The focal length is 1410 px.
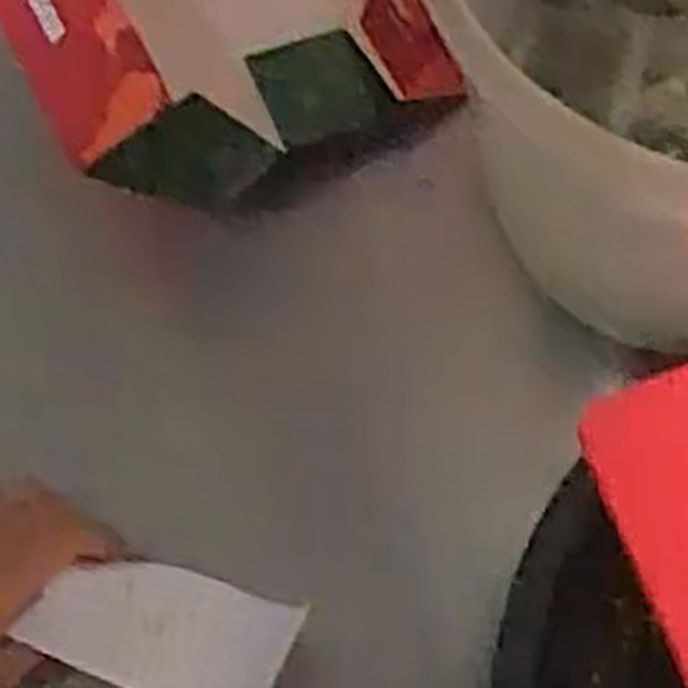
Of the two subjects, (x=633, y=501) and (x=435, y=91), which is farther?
(x=435, y=91)

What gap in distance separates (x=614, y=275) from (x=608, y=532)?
10.5cm

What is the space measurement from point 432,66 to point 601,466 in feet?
0.737

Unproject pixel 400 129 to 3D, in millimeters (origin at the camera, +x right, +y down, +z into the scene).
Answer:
(28, -105, 689)

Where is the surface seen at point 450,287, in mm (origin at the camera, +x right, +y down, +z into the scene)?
(52, -28, 692)

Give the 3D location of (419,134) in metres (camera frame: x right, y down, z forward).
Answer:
(0.037, -0.103, 0.690)

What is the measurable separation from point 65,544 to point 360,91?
25.3 cm

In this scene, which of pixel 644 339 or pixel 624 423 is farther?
pixel 644 339

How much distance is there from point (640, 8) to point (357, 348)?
0.215 m

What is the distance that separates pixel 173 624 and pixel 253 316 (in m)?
0.159

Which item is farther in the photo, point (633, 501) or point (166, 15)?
point (166, 15)

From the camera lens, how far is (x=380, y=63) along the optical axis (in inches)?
27.16

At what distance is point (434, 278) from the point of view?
692 mm

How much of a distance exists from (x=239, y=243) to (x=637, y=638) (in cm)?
27.1

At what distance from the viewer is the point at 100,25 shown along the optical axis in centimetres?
61.8

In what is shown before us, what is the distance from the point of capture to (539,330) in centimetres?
68.2

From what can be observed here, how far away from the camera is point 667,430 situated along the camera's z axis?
57.2cm

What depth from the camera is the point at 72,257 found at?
69.5 cm

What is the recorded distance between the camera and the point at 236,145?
68.1cm

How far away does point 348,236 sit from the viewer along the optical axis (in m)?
0.694

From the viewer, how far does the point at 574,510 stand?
0.571 m
